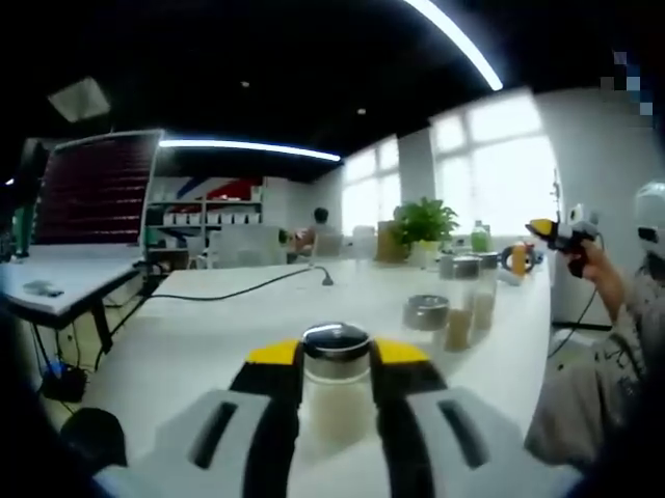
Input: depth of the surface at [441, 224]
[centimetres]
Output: Approximately 100.8cm.
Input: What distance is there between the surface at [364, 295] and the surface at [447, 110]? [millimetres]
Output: Around 3072mm, point to point.
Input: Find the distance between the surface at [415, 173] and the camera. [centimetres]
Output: It's 306.3cm away.
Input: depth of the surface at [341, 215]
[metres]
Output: It's 4.852m away.
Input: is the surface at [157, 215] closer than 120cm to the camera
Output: No.
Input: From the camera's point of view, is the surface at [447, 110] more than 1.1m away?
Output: Yes.
